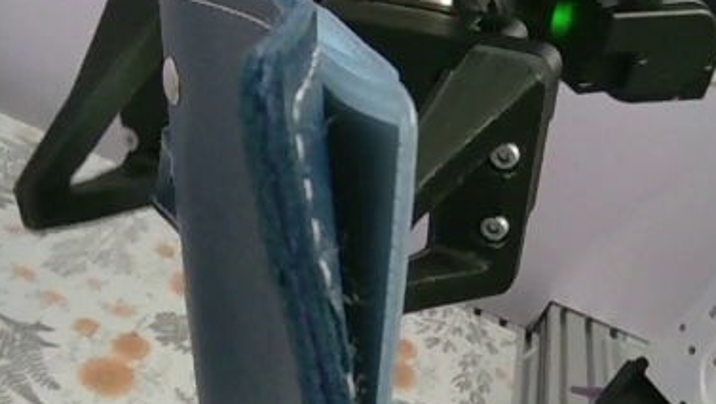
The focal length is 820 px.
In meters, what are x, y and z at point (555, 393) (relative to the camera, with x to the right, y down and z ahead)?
(0.188, 0.183, 0.776)

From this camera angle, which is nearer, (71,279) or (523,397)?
(71,279)

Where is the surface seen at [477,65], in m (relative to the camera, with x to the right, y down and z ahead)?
(0.028, -0.032, 0.201)

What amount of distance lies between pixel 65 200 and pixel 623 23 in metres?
0.195

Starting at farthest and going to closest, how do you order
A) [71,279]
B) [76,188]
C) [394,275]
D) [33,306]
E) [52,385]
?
[71,279] → [33,306] → [52,385] → [76,188] → [394,275]

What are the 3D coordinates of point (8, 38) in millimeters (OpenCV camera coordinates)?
(-390, -181, 920)

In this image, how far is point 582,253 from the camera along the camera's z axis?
891 mm

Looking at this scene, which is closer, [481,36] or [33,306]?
[481,36]

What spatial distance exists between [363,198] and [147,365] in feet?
1.930

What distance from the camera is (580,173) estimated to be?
33.64 inches

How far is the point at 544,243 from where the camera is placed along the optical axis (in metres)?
0.895

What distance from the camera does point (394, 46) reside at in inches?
8.22

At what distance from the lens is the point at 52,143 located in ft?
0.640

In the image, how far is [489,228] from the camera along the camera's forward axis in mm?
218

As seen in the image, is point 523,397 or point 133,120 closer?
point 133,120

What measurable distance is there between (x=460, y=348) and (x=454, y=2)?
0.576 m

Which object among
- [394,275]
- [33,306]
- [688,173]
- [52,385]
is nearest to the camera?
[394,275]

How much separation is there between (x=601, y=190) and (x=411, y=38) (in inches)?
27.28

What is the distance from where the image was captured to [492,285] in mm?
224

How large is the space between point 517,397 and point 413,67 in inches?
23.69

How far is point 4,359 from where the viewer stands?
583mm

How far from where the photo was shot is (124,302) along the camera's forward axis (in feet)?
2.240
